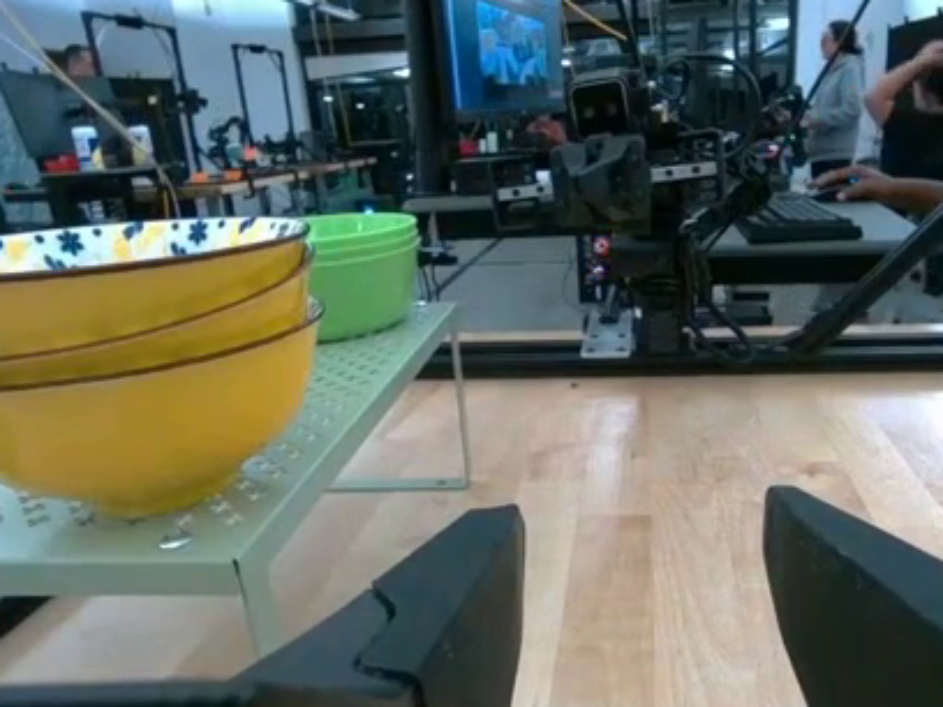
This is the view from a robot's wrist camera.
Q1. Distance between end-effector fingertips and the patterned bowl at (19, 294)?
1) 16 cm 2) 5 cm 3) 9 cm 4) 3 cm
A1. 1

